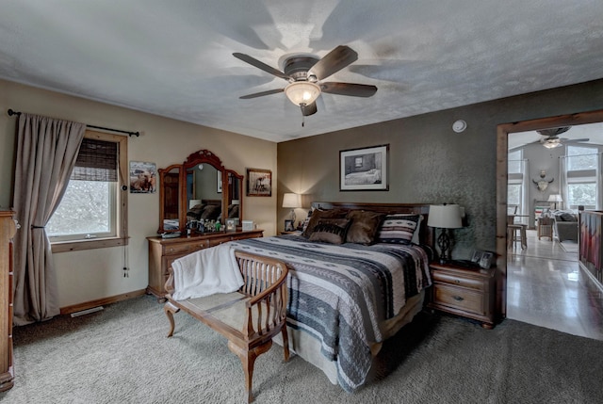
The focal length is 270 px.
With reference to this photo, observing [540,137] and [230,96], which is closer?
[230,96]

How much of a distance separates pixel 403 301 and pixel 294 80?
2.18m

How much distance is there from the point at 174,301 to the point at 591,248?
593 cm

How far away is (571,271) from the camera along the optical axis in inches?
175

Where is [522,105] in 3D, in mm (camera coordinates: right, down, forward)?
(2383, -1037, 2879)

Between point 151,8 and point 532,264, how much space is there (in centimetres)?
659

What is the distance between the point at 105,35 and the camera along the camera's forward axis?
6.15 ft

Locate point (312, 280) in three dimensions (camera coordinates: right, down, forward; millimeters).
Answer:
(82, 590, 2012)

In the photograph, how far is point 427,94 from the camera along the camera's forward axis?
2.92 meters

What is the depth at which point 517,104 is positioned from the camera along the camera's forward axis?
2.90m

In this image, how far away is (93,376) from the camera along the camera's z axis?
6.36 ft

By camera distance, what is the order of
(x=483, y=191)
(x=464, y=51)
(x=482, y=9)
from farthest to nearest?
(x=483, y=191) → (x=464, y=51) → (x=482, y=9)

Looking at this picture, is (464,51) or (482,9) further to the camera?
(464,51)

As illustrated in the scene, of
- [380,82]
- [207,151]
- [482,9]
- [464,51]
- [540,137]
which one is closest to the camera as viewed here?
[482,9]

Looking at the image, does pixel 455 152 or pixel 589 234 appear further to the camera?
pixel 589 234

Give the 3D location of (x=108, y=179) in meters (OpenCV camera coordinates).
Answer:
(-2.34, -0.27, 3.24)

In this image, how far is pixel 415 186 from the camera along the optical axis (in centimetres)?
364

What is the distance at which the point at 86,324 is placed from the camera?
270 cm

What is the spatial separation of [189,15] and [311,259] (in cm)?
200

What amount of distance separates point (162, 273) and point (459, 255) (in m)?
3.66

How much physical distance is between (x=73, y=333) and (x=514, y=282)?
5.53m

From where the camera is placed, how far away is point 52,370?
6.54ft

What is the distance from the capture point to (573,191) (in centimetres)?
914
